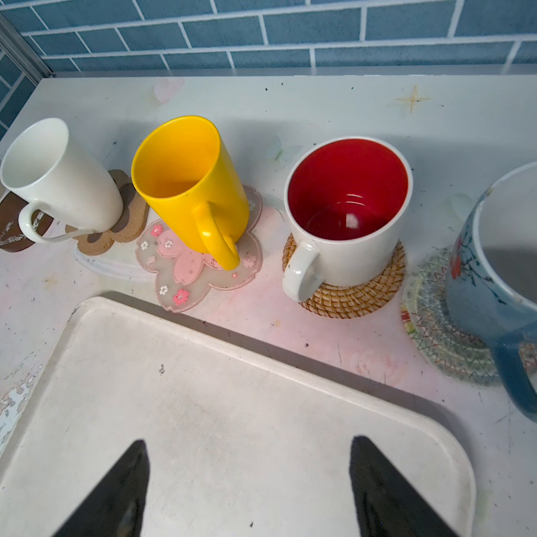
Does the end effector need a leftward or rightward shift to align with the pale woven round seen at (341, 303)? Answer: right
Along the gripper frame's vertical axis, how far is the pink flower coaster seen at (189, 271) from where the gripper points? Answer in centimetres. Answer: down 5.3 cm
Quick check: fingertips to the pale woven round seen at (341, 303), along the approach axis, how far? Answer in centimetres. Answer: 16.9 cm
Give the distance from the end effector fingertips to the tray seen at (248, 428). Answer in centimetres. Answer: 17.2 cm
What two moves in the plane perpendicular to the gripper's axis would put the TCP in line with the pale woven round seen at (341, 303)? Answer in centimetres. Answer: right 8.6 cm, down 5.0 cm
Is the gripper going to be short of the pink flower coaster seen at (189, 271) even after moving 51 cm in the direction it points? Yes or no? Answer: no
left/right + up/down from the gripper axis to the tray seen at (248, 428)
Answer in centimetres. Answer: right 0.4 cm, down 13.0 cm
